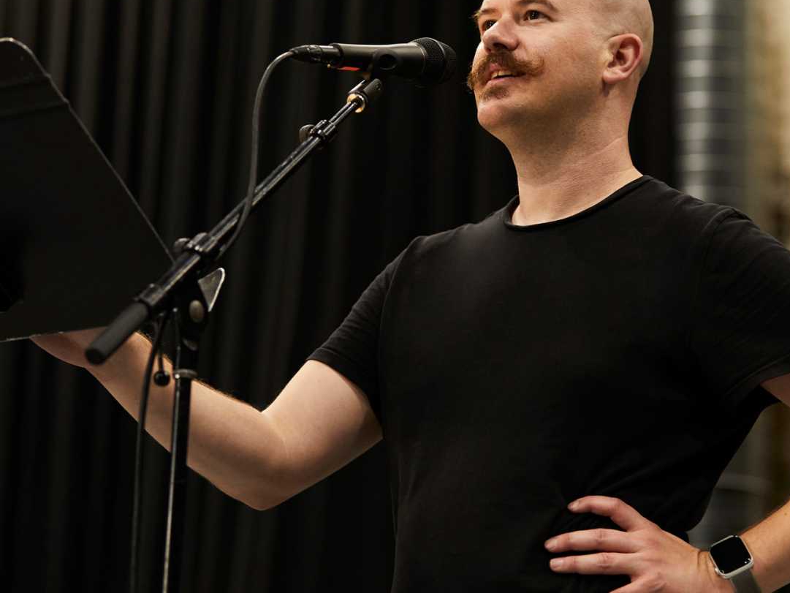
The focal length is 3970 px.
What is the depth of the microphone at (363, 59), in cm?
418.0
